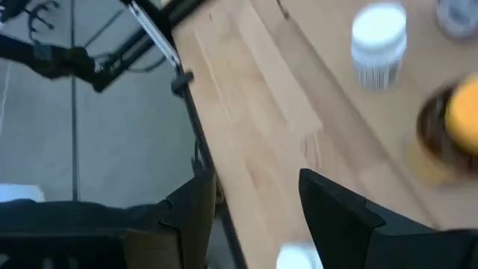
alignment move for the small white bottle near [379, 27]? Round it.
Right by 12 cm, up by 7 cm
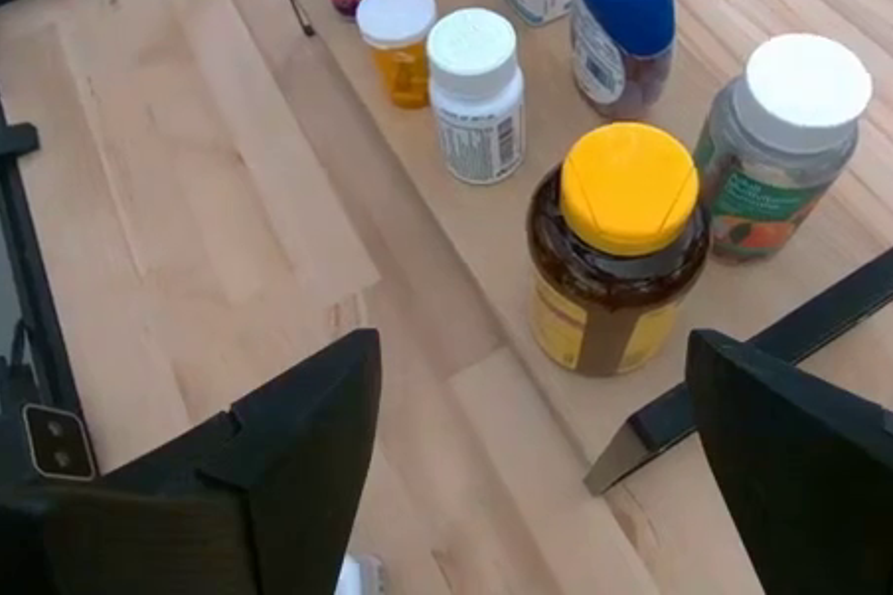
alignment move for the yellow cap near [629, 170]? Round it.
Right by 4 cm, up by 0 cm
